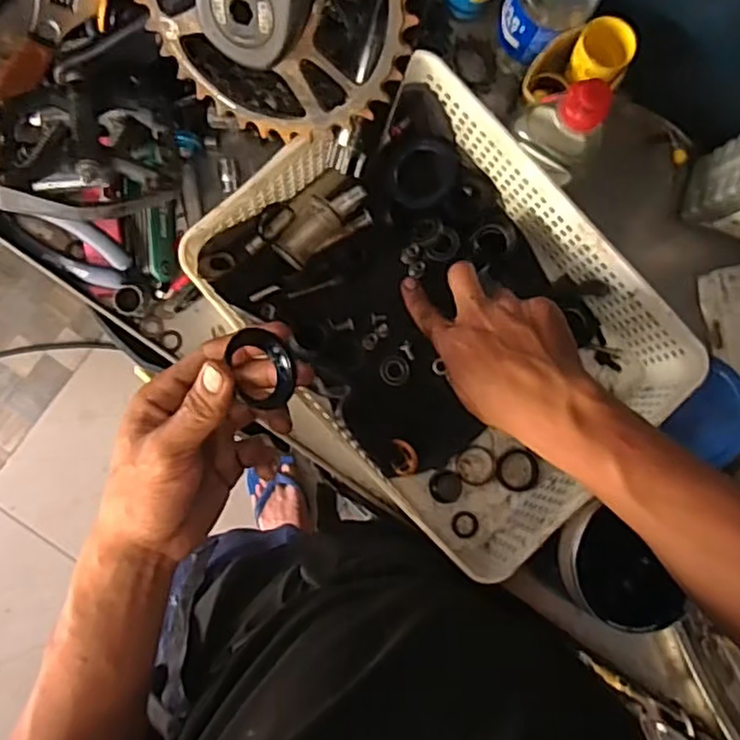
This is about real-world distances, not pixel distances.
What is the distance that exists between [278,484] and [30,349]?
1.853 feet

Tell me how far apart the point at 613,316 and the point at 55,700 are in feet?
1.570

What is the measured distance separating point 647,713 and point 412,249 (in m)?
0.473

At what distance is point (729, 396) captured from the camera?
1.864ft

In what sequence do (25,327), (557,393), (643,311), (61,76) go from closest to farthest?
(557,393)
(61,76)
(643,311)
(25,327)

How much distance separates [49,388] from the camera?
134.0cm

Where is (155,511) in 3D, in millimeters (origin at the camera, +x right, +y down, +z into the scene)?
(-119, 79, 371)

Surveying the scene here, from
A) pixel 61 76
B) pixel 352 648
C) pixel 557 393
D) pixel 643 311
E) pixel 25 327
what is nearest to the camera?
pixel 352 648

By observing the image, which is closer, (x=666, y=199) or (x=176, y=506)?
(x=176, y=506)

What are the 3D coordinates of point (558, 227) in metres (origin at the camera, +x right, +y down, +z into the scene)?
(0.148, -0.112, 0.525)

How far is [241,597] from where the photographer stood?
491mm

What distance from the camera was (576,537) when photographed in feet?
1.553

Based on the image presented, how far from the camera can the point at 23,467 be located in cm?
134.0

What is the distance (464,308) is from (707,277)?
0.835 feet

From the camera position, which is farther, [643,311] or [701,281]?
[701,281]

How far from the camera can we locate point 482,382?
1.490ft

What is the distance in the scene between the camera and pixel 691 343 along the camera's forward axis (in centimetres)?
50.5

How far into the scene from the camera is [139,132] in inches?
20.24

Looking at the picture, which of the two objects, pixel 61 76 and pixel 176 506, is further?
pixel 61 76

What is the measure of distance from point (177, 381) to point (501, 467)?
0.922 feet

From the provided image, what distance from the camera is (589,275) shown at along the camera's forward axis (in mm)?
536

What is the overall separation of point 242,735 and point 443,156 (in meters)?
0.429

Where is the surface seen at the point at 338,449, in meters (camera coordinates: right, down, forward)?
(-0.022, 0.056, 0.478)
